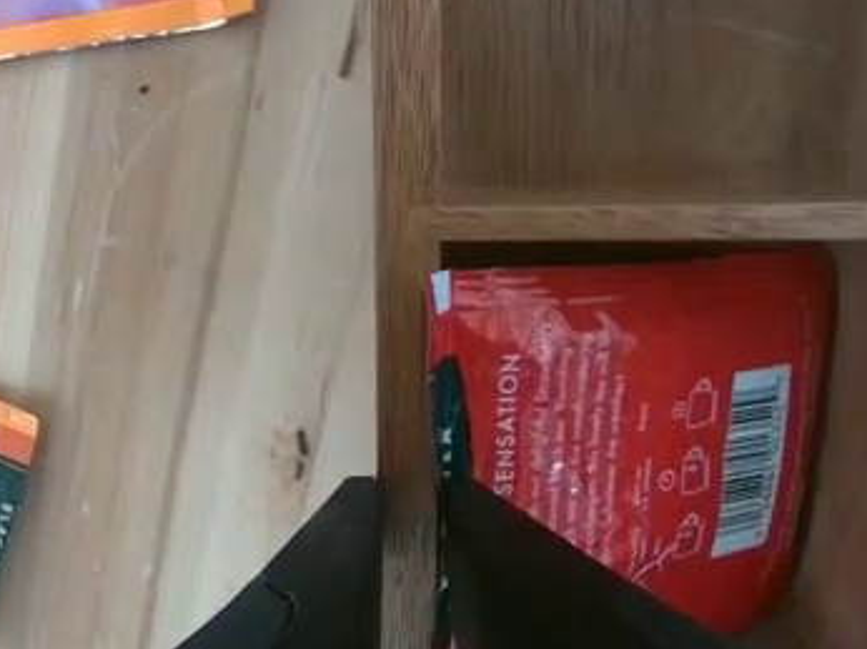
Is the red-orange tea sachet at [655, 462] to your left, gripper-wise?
No
